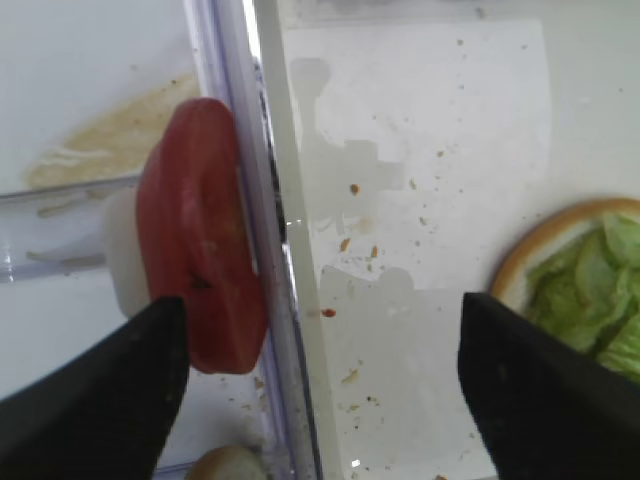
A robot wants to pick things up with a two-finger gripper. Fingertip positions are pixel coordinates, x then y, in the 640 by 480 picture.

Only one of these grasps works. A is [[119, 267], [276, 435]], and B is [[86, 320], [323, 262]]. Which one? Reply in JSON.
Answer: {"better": "B", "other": "finger_hits_object"}

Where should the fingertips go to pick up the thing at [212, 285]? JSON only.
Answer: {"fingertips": [[72, 273], [315, 241]]}

